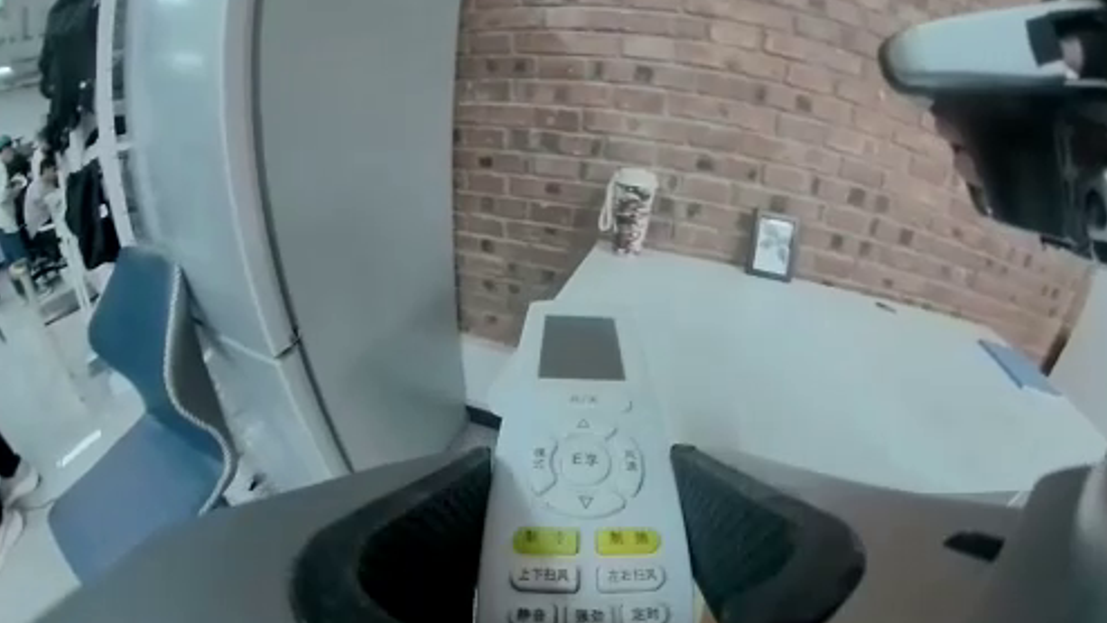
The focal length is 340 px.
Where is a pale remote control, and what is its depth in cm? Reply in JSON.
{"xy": [579, 391], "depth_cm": 10.7}
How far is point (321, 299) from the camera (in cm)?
46.8
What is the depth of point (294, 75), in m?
0.32
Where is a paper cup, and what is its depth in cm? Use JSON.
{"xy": [626, 209], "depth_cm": 67.4}
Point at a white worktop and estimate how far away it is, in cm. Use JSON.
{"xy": [836, 373], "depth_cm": 42.8}
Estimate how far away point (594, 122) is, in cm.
72.2
